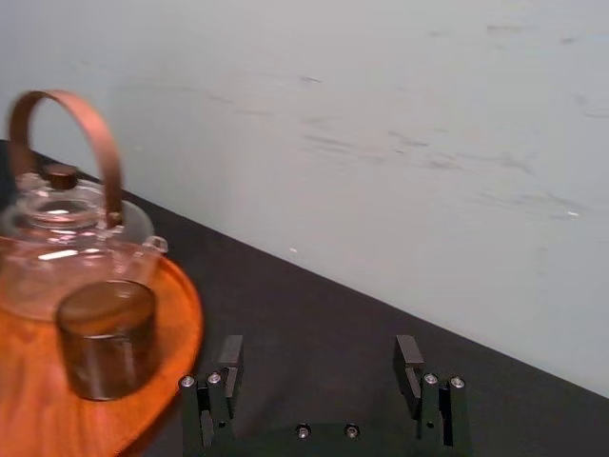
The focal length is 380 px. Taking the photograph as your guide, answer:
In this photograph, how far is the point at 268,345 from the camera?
347 mm

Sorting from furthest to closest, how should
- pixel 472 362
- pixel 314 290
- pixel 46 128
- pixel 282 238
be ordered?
pixel 46 128, pixel 282 238, pixel 314 290, pixel 472 362

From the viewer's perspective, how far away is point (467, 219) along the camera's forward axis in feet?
1.227

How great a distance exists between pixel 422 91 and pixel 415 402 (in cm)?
30.1

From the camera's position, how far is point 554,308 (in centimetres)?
35.9

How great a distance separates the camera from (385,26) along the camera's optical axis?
1.174 feet

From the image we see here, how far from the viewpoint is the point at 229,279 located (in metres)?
0.434

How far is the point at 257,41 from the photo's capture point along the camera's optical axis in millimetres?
430

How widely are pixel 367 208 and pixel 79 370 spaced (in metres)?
0.306

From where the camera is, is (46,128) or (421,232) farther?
(46,128)

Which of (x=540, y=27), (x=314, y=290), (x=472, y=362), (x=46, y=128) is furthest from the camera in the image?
(x=46, y=128)

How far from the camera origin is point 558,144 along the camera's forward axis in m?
0.319

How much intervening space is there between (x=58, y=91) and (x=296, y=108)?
0.232 meters

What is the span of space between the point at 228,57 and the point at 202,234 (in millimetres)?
233

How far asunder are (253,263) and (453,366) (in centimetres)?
25.4

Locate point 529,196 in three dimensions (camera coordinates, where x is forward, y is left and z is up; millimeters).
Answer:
(342, -205, 35)

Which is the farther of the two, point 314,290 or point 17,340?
point 314,290

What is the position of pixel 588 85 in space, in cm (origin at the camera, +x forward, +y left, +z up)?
(29.8, -22.7, 12.0)

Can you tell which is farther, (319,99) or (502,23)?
(319,99)

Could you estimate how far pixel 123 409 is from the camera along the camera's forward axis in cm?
26.2

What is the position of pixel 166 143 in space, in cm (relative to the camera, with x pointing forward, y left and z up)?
(54.9, 20.5, 13.4)

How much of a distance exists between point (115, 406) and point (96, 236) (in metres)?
0.138

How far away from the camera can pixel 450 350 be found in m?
0.377
